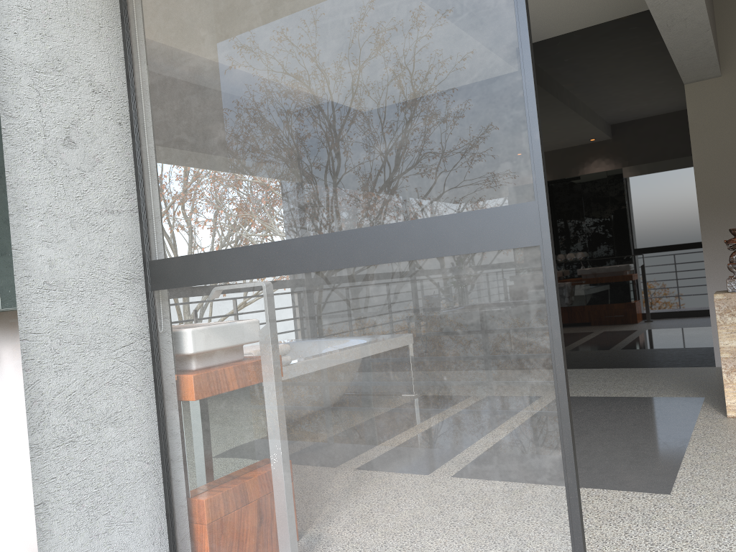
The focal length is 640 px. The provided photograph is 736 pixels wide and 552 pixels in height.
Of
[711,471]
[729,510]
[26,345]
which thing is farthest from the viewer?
[711,471]

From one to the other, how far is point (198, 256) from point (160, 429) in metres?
0.56

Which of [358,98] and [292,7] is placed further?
[292,7]

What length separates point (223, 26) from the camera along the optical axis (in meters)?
4.13

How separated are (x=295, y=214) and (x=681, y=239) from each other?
3367 mm

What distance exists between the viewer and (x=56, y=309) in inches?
68.1

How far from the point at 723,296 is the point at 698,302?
1.80 m

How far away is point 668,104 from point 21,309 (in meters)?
5.18

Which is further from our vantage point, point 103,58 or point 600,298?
point 600,298

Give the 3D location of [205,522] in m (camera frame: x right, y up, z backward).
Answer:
(-0.62, -0.96, -2.42)

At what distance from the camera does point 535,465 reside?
2.63 m

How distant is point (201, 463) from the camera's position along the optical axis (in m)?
2.55

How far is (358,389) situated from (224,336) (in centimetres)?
257

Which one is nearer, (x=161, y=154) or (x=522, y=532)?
(x=522, y=532)

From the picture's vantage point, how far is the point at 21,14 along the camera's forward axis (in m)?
1.73

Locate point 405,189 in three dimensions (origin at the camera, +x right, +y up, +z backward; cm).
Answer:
(15, 33, -259)

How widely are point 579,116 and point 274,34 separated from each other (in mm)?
3095

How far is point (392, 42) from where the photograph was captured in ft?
12.6

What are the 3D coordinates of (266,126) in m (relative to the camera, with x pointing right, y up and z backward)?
(-0.58, 0.82, -3.64)

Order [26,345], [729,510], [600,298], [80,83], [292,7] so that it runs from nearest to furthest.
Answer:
1. [26,345]
2. [80,83]
3. [729,510]
4. [292,7]
5. [600,298]

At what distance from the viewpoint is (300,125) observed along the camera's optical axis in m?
3.76

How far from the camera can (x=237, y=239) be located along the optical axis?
1271 cm

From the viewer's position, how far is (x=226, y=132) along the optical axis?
3659mm
